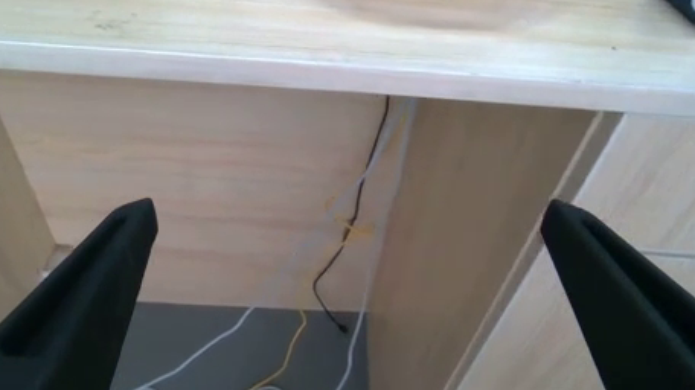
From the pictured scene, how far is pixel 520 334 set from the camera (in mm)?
544

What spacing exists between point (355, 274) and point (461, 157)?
613 mm

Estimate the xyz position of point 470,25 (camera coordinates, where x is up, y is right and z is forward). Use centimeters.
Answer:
(12.2, 8.8, 37.9)

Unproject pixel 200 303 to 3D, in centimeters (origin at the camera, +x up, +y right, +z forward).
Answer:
(-28.9, -39.1, 128.0)

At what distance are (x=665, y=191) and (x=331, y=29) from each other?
29.9 centimetres

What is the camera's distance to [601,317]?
0.113 meters

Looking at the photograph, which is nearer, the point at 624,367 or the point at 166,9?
the point at 624,367

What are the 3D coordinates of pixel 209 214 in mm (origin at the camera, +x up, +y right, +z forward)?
(-43, -303, 1073)

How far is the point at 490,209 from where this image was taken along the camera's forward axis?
0.560 m

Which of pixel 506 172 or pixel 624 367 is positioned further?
pixel 506 172

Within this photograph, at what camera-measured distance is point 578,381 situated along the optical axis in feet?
2.025

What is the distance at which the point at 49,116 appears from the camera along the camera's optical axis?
0.904 m

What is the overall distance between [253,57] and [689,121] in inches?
12.08

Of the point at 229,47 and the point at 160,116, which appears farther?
the point at 160,116

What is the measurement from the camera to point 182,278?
1217 millimetres

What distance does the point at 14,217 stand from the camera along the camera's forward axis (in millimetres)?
947

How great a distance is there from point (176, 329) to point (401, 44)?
107.9cm

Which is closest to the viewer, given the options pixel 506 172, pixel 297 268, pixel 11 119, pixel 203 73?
pixel 203 73

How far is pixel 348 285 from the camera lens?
1.234 meters

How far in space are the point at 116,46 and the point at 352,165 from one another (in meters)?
0.690

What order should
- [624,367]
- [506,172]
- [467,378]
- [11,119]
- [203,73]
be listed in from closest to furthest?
[624,367], [203,73], [506,172], [467,378], [11,119]

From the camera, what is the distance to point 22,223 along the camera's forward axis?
0.977 m

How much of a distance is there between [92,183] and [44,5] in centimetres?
74.2
